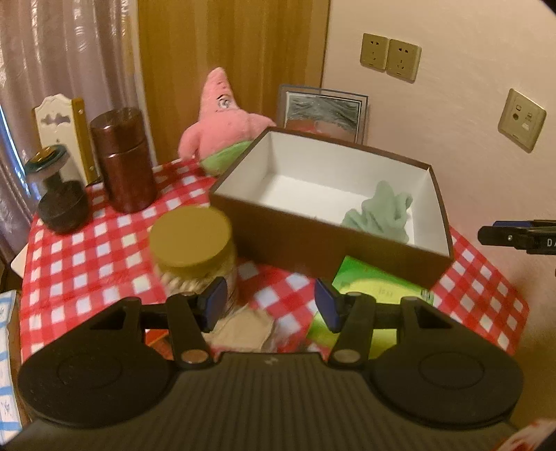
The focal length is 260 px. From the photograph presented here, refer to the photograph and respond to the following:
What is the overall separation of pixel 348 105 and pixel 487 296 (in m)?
0.529

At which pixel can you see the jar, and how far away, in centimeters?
(195, 257), 24.7 centimeters

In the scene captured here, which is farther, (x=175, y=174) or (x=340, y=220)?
(x=175, y=174)

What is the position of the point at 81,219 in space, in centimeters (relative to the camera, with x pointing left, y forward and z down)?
(38.7, 42.9, -0.1)

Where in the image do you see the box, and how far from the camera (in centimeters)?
(313, 236), 32.3 centimeters

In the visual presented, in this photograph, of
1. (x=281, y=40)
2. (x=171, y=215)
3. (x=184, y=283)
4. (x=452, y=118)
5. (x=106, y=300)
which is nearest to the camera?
(x=184, y=283)

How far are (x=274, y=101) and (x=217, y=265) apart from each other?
56.0 centimetres

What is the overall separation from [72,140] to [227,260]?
0.828 m

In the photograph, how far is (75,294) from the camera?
12.84 inches

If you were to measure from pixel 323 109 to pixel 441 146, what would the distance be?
0.295 metres

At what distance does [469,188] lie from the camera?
0.420m

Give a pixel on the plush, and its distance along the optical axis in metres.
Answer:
(222, 121), 0.498 metres

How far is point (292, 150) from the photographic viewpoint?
52.7 cm

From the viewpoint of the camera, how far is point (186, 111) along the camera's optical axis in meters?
0.563

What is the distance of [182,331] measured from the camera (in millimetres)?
72

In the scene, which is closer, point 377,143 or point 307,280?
point 307,280

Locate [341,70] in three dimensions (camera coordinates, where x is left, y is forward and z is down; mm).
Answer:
(-197, 622, -417)

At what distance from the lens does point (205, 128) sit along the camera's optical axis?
0.500 m

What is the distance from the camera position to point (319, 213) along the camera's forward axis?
495mm

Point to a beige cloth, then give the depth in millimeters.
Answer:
[243,331], 281 millimeters

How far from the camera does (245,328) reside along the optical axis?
284 mm
